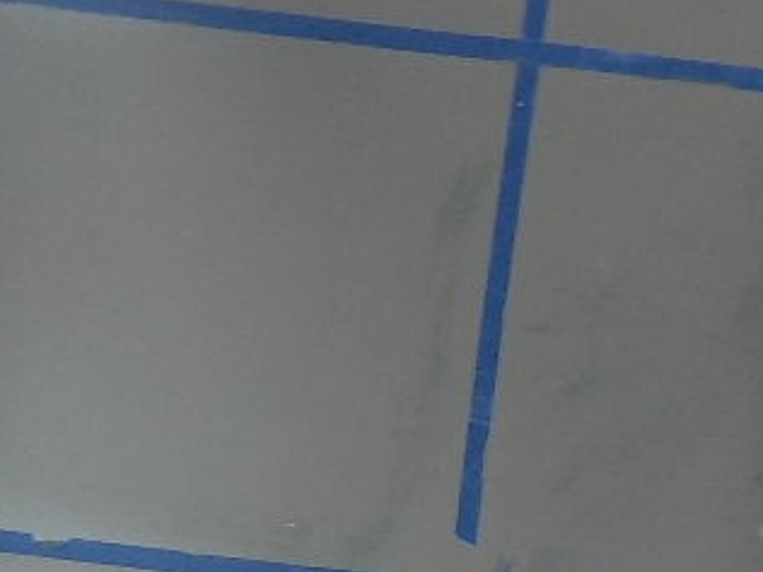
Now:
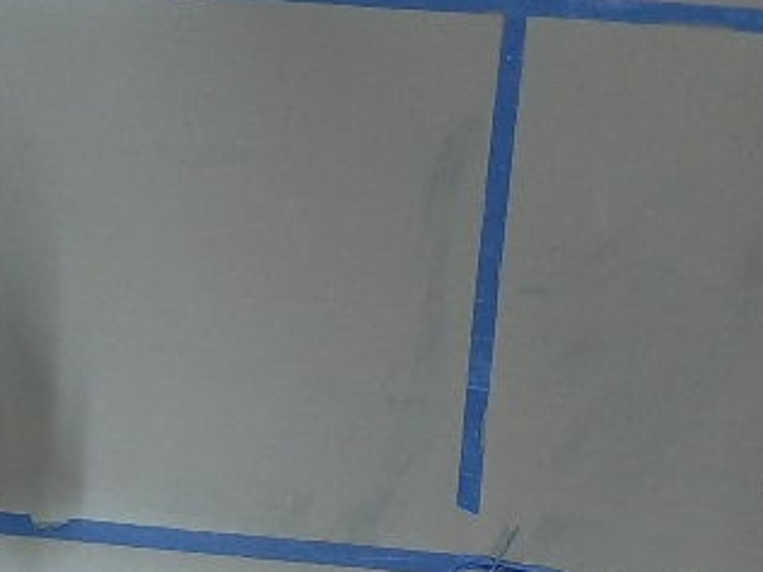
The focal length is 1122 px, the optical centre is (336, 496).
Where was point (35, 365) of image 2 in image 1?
[41, 384]
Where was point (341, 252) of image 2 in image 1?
[350, 284]
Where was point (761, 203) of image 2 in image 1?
[756, 254]
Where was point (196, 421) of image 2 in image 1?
[202, 445]
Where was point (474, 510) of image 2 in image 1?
[472, 541]
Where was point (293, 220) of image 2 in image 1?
[304, 252]
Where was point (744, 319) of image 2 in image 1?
[737, 365]
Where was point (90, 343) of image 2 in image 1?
[98, 365]
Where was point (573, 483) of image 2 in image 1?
[569, 518]
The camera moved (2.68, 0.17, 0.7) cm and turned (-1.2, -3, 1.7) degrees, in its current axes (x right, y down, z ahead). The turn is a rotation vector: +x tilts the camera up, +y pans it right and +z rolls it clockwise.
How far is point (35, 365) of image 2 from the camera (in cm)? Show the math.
In image 1: (41, 384)
Lens distortion: small
With the camera's turn undone = (41, 384) rotated by (1.2, 3, -1.7) degrees = (99, 370)
Parallax in x = 99 − 35 = 64 px
Pixels from centre = 99 − 336 = -237 px
Depth = (focal length × move right − pixels from centre × move ahead) / parallax = (1122 × 2.68 − (-237) × 0.7) / 64 = (3006.96 − (-165.9)) / 64 = 3172.86 / 64 = 49.6 cm
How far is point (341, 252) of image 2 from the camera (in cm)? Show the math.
In image 1: (350, 284)
Lens distortion: small
With the camera's turn undone = (350, 284) rotated by (1.2, 3, -1.7) degrees = (402, 258)
Parallax in x = 402 − 341 = 61 px
Pixels from centre = 402 − 336 = 66 px
Depth = (focal length × move right − pixels from centre × move ahead) / parallax = (1122 × 2.68 − 66 × 0.7) / 61 = (3006.96 − 46.2) / 61 = 2960.76 / 61 = 48.5 cm
